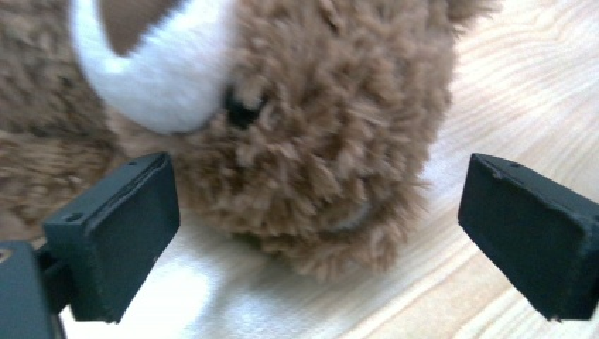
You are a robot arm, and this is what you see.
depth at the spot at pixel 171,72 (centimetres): 7.3
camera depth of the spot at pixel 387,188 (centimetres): 9.4
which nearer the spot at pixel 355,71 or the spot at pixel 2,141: spot at pixel 355,71
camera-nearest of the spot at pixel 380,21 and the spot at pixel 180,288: spot at pixel 380,21
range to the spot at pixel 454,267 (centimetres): 13.9
